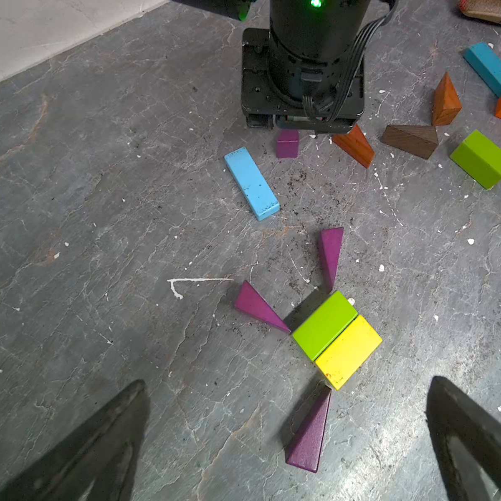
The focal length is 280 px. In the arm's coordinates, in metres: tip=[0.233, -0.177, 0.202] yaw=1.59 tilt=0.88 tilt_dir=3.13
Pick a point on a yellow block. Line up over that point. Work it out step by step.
Yellow block: pixel (351, 348)
Going straight down, the gripper lands at: (282, 379)
Error right in the image ~ 0.061 m
Error up in the image ~ 0.024 m
Image right, in the arm's axes = (cos(yaw), sin(yaw)) = (cos(1.59), sin(1.59)) = (-0.019, 1.000)
Image up, in the arm's axes = (-sin(yaw), cos(yaw)) = (-1.000, -0.019)
Move = error right * image right + error up * image up = 0.061 * (-0.019, 1.000) + 0.024 * (-1.000, -0.019) = (-0.025, 0.061) m
Goal = tip + move = (0.233, -0.177) + (-0.025, 0.061) = (0.208, -0.116) m
Length of the move = sqrt((-0.025)**2 + 0.061**2) = 0.066 m
Already lined up (within 0.02 m)? 0.066 >= 0.02, so no
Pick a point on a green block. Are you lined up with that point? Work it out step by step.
Green block: pixel (479, 157)
Going straight down, the gripper lands at: (282, 379)
Error right in the image ~ 0.230 m
Error up in the image ~ 0.221 m
Image right, in the arm's axes = (cos(yaw), sin(yaw)) = (cos(1.59), sin(1.59)) = (-0.019, 1.000)
Image up, in the arm's axes = (-sin(yaw), cos(yaw)) = (-1.000, -0.019)
Move = error right * image right + error up * image up = 0.230 * (-0.019, 1.000) + 0.221 * (-1.000, -0.019) = (-0.225, 0.226) m
Goal = tip + move = (0.233, -0.177) + (-0.225, 0.226) = (0.008, 0.049) m
Length of the move = sqrt((-0.225)**2 + 0.226**2) = 0.319 m
Lined up (within 0.02 m)? 0.319 >= 0.02, so no
